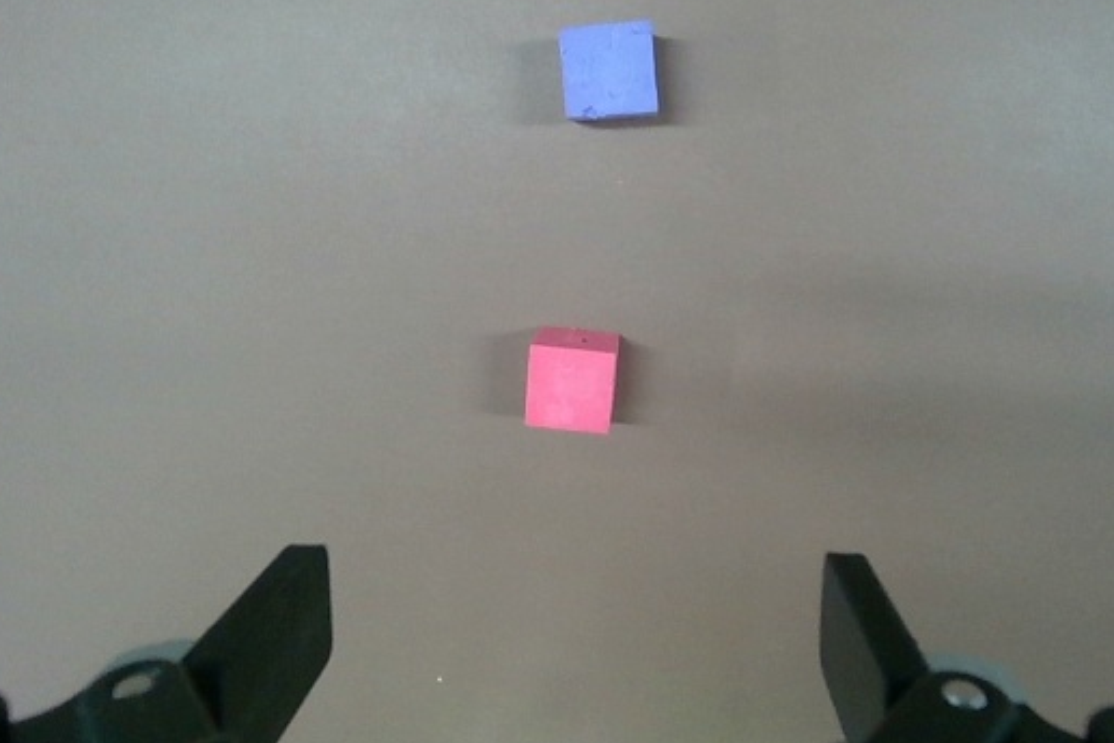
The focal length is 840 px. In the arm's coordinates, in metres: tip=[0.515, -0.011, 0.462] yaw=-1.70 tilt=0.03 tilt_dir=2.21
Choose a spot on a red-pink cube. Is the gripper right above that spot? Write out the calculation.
Red-pink cube: at (572, 362)
Spot straight below the gripper: (631, 298)
Offset right in the picture ≈ -0.041 m
Offset up in the picture ≈ -0.037 m
Picture right, in the arm's axes = (cos(yaw), sin(yaw)) = (cos(-1.70), sin(-1.70)) = (-0.129, -0.992)
Picture up, in the arm's axes = (-sin(yaw), cos(yaw)) = (0.992, -0.129)
Move = offset right × picture right + offset up × picture up = -0.041 × (-0.129, -0.992) + (-0.037) × (0.992, -0.129) = (-0.031, 0.045) m
Target = tip + move = (0.515, -0.011) + (-0.031, 0.045) = (0.484, 0.034) m
Length of the move = √((-0.031)² + 0.045²) = 0.055 m
Lined up (within 0.02 m)? 0.055 ≥ 0.02, so no
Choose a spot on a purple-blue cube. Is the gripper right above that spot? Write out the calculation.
Purple-blue cube: at (606, 59)
Spot straight below the gripper: (631, 298)
Offset right in the picture ≈ -0.011 m
Offset up in the picture ≈ 0.167 m
Picture right, in the arm's axes = (cos(yaw), sin(yaw)) = (cos(-1.70), sin(-1.70)) = (-0.129, -0.992)
Picture up, in the arm's axes = (-sin(yaw), cos(yaw)) = (0.992, -0.129)
Move = offset right × picture right + offset up × picture up = -0.011 × (-0.129, -0.992) + 0.167 × (0.992, -0.129) = (0.167, -0.011) m
Target = tip + move = (0.515, -0.011) + (0.167, -0.011) = (0.682, -0.022) m
Length of the move = √(0.167² + (-0.011)²) = 0.167 m
Lined up (within 0.02 m)? 0.167 ≥ 0.02, so no
